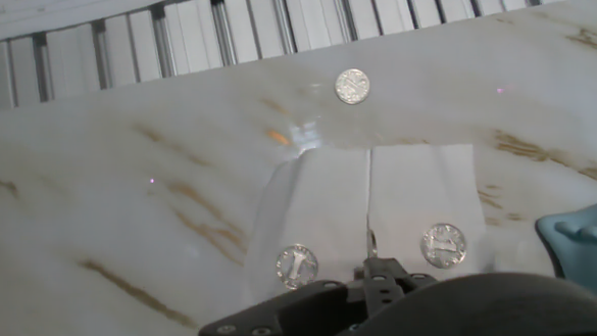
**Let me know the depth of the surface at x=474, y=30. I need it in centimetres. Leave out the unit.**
33.2

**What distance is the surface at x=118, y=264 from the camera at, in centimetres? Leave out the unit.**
31.5

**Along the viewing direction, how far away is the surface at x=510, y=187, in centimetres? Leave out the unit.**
31.4

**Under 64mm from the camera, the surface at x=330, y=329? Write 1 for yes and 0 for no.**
0

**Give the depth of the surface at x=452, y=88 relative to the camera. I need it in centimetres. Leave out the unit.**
32.6

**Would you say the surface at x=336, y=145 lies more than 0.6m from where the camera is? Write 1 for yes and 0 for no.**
0

